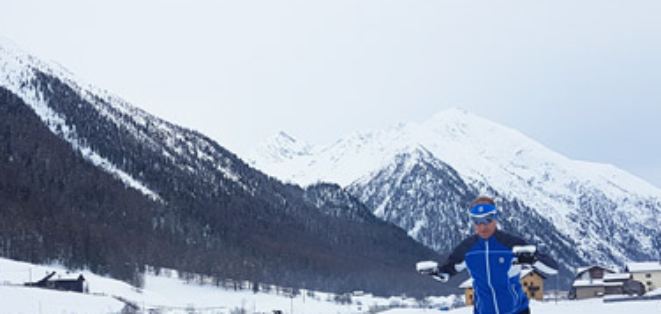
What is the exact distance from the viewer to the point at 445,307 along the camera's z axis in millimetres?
61299

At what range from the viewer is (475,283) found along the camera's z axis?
6.15 metres

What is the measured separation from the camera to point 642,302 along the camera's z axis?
6411 centimetres

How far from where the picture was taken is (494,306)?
5.99m

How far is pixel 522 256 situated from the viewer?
6063mm

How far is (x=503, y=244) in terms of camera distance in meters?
6.13

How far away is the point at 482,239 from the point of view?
6.25 metres

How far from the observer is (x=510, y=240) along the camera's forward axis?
6142 millimetres

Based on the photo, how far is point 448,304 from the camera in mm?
66115
